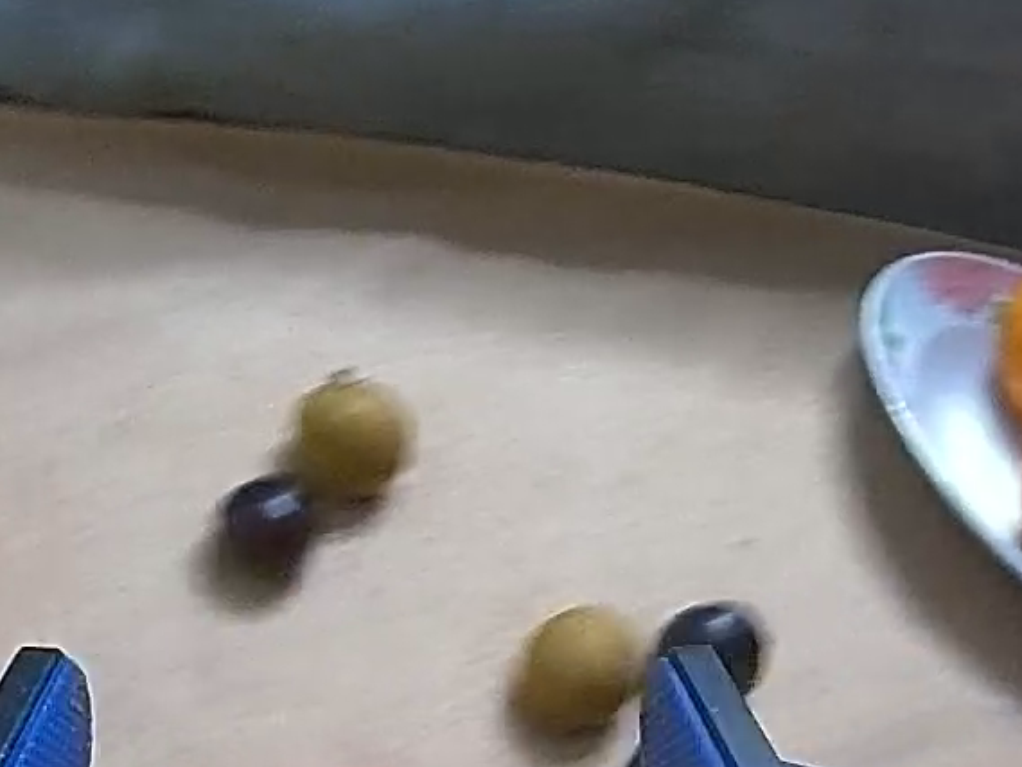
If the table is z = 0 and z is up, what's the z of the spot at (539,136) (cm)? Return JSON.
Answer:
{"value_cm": 3.2}
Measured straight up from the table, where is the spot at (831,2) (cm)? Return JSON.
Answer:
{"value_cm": 10.0}
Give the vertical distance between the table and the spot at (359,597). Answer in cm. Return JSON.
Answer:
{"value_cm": 0.0}
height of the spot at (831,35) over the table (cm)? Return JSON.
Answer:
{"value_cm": 8.8}
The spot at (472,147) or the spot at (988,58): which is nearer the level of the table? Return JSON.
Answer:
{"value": "spot at (472,147)"}
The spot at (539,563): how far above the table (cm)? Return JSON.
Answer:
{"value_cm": 0.0}
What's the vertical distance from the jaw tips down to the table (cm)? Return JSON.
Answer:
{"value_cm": 8.1}
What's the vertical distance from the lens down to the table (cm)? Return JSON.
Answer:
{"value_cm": 19.2}
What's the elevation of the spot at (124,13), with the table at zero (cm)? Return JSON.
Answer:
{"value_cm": 5.3}
